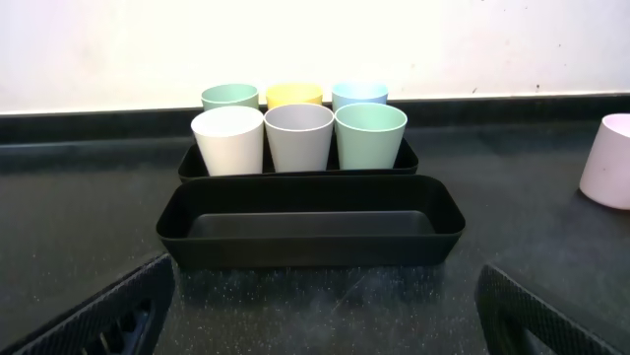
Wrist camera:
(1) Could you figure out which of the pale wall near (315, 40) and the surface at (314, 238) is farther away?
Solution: In this photo, of the pale wall near (315, 40) and the surface at (314, 238), the more distant one is the pale wall near (315, 40).
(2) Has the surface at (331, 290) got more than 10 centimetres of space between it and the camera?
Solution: Yes
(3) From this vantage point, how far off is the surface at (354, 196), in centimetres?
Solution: The surface at (354, 196) appears at a camera distance of 32.7 centimetres.
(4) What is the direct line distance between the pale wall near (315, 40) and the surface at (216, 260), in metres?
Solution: Measured in 3D, the distance from the pale wall near (315, 40) to the surface at (216, 260) is 0.318 metres.
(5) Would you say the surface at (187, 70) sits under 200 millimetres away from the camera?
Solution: No
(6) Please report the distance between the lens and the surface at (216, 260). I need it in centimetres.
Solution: Seen from the camera, the surface at (216, 260) lies at a depth of 26.7 centimetres.
